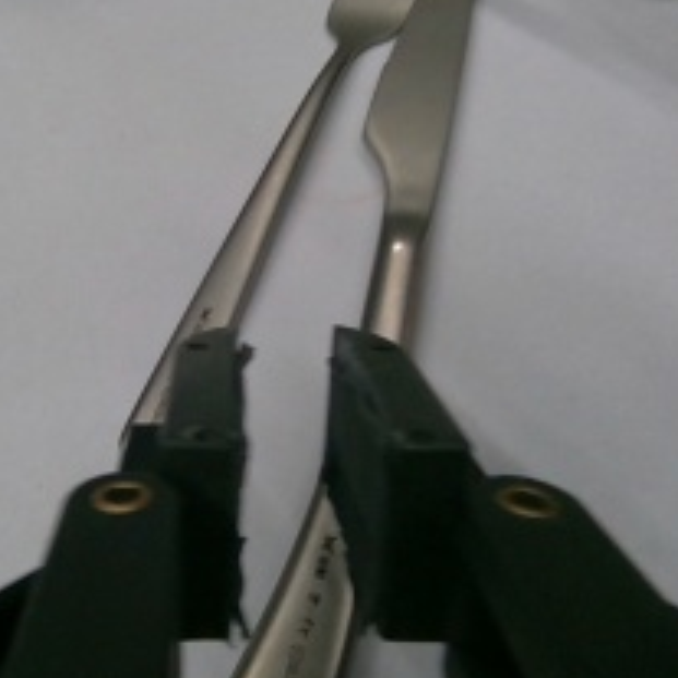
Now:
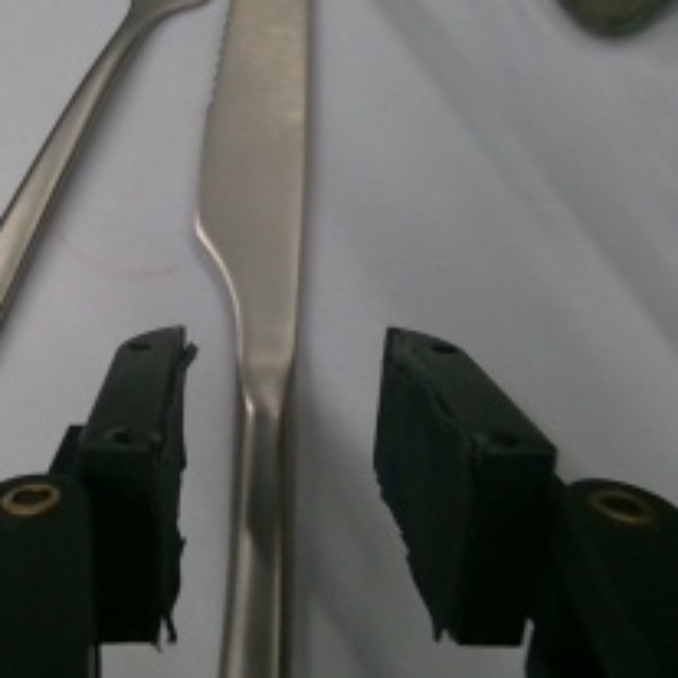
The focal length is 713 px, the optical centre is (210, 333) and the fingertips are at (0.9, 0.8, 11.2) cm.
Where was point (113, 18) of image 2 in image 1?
[325, 55]
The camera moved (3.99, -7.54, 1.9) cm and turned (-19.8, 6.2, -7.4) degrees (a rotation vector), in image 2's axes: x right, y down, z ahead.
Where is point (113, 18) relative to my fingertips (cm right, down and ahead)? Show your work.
Match in image 1: (325, 55)
Lens distortion: small
Without the rotation = (325, 55) rotated by (19.8, -6.2, 7.4) degrees = (324, -262)
Disparity in y = -262 - 18 = -280 px
Pixels from centre = -262 - 333 = -595 px
Depth = (focal length · move down - pixels from centre · move ahead) / disparity = (713 · (-7.54) - (-595) · 1.9) / (-280) = (-5376.02 - (-1130.5)) / (-280) = -4245.52 / (-280) = 15.2 cm
Right of the camera = (x - centre x) · depth / focal length = (113 - 210) · 15.2 / 713 = -2.1 cm
Down from the camera = (y - centre y) · depth / focal length = (18 - 333) · 15.2 / 713 = -6.7 cm
Offset = (right, down, depth) - fingertips = (-2.1, -6.7, 15.2) - (0.9, 0.8, 11.2) = (-3.0, -7.5, 4.0) cm
Between the fingers? no
